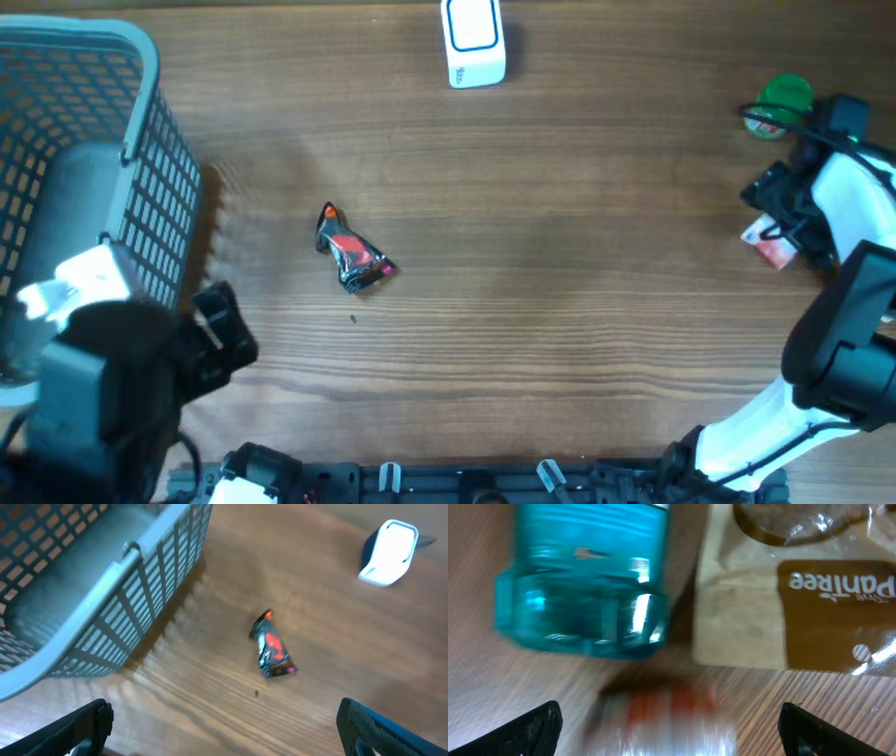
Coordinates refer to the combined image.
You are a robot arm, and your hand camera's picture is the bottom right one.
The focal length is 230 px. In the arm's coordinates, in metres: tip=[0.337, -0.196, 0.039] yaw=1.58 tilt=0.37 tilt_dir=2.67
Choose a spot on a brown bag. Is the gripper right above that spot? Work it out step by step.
Brown bag: pixel (798, 609)
Where the gripper would land: (656, 676)
Offset right in the picture ≈ 0.070 m
Offset up in the picture ≈ 0.042 m
Picture right, in the arm's axes = (cos(yaw), sin(yaw)) = (cos(1.58), sin(1.58)) = (-0.009, 1.000)
Picture up, in the arm's axes = (-sin(yaw), cos(yaw)) = (-1.000, -0.009)
Move = offset right × picture right + offset up × picture up = 0.070 × (-0.009, 1.000) + 0.042 × (-1.000, -0.009) = (-0.043, 0.070) m
Goal = tip + move = (0.337, -0.196) + (-0.043, 0.070) = (0.294, -0.126) m
Distance to move = √((-0.043)² + 0.070²) = 0.082 m
Lined up (within 0.02 m)? 0.082 ≥ 0.02, so no
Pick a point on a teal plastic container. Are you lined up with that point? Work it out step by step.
Teal plastic container: pixel (581, 581)
Where the gripper would land: (656, 676)
Offset right in the picture ≈ -0.037 m
Offset up in the picture ≈ 0.054 m
Picture right, in the arm's axes = (cos(yaw), sin(yaw)) = (cos(1.58), sin(1.58)) = (-0.009, 1.000)
Picture up, in the arm's axes = (-sin(yaw), cos(yaw)) = (-1.000, -0.009)
Move = offset right × picture right + offset up × picture up = -0.037 × (-0.009, 1.000) + 0.054 × (-1.000, -0.009) = (-0.054, -0.037) m
Goal = tip + move = (0.337, -0.196) + (-0.054, -0.037) = (0.283, -0.233) m
Distance to move = √((-0.054)² + (-0.037)²) = 0.065 m
Lined up (within 0.02 m)? 0.065 ≥ 0.02, so no
